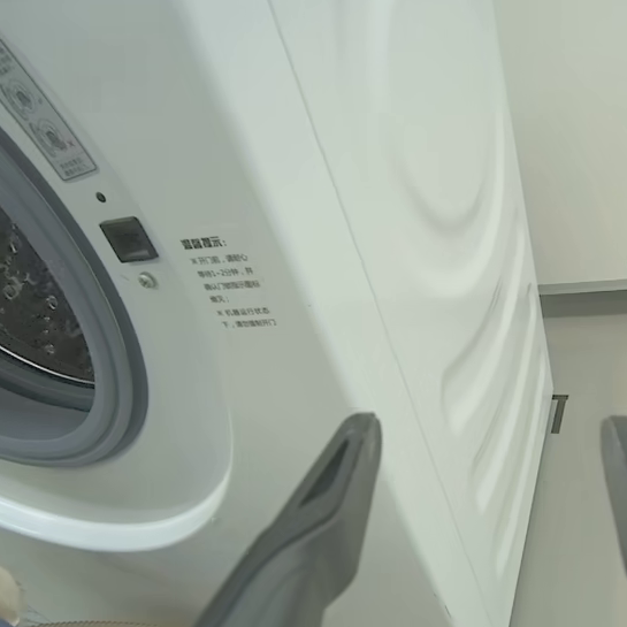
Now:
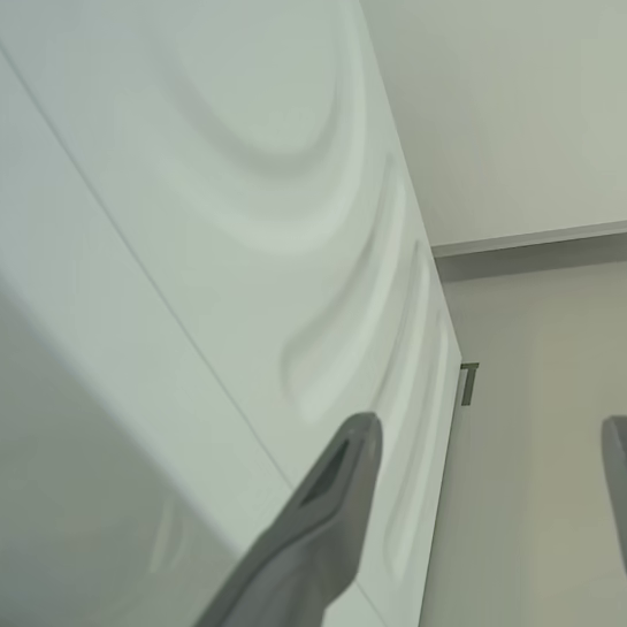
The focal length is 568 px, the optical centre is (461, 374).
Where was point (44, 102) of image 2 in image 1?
[340, 191]
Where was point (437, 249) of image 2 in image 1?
[535, 286]
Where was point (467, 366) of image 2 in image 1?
[558, 397]
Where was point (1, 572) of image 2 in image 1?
[211, 529]
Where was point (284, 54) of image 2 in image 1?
[458, 133]
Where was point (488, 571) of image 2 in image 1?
[573, 583]
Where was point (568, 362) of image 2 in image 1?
out of view
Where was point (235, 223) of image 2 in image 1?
[424, 272]
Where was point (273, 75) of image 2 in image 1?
[451, 152]
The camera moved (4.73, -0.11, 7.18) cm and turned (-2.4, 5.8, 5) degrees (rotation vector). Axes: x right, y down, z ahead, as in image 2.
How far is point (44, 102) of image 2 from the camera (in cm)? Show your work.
Match in image 1: (340, 191)
Lens distortion: too large to triangulate
Estimated depth ≈ 18.5 cm
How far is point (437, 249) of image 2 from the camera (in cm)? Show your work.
Match in image 1: (535, 286)
Lens distortion: small
Without the rotation = (535, 286) rotated by (2.4, -5.8, -5) degrees = (469, 259)
Parallax in x = 469 − 437 = 32 px
Pixels from centre = 469 − 461 = 8 px
Depth = (focal length × move right − pixels from centre × move ahead) ÷ parallax = (568 × 4.73 − 8 × 7.18) ÷ 32 = (2686.64 − 57.44) ÷ 32 = 2629.2 ÷ 32 = 82.2 cm
